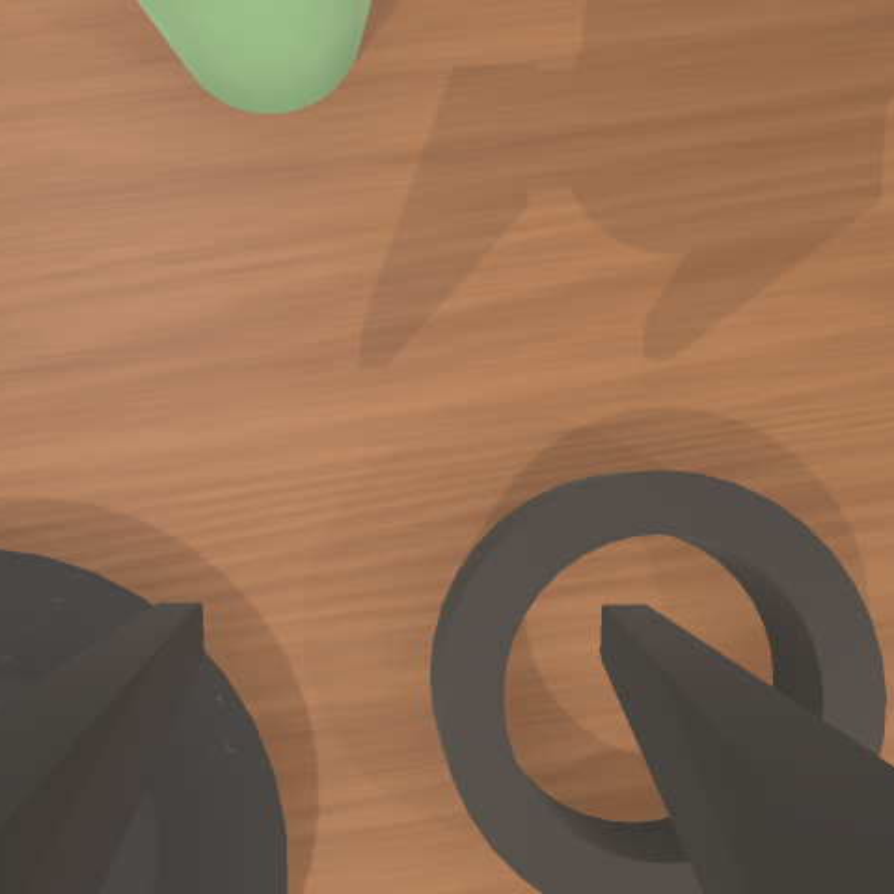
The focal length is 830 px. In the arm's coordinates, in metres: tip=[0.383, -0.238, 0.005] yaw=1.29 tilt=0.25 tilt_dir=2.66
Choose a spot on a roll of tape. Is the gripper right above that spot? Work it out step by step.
Roll of tape: pixel (550, 537)
Where the gripper would land: (386, 577)
Error right in the picture ≈ 0.038 m
Error up in the picture ≈ 0.011 m
Picture right, in the arm's axes = (cos(yaw), sin(yaw)) = (cos(1.29), sin(1.29)) = (0.277, 0.961)
Picture up, in the arm's axes = (-sin(yaw), cos(yaw)) = (-0.961, 0.277)
Move = error right * picture right + error up * picture up = 0.038 * (0.277, 0.961) + 0.011 * (-0.961, 0.277) = (0.000, 0.040) m
Target = tip + move = (0.383, -0.238) + (0.000, 0.040) = (0.383, -0.198) m
Distance to move = sqrt(0.000^2 + 0.040^2) = 0.040 m
Lined up (within 0.02 m)? 0.040 >= 0.02, so no
